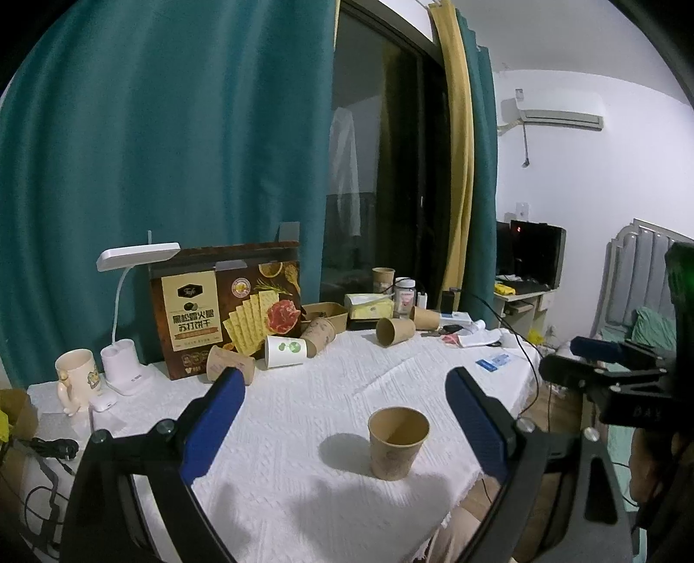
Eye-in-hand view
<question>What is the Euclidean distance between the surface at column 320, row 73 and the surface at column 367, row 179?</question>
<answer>around 996 millimeters</answer>
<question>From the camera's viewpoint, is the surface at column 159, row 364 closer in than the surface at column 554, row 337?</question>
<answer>yes</answer>
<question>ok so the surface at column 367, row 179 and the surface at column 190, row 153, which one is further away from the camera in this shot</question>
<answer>the surface at column 367, row 179</answer>
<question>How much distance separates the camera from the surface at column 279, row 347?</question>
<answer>around 525 millimeters</answer>
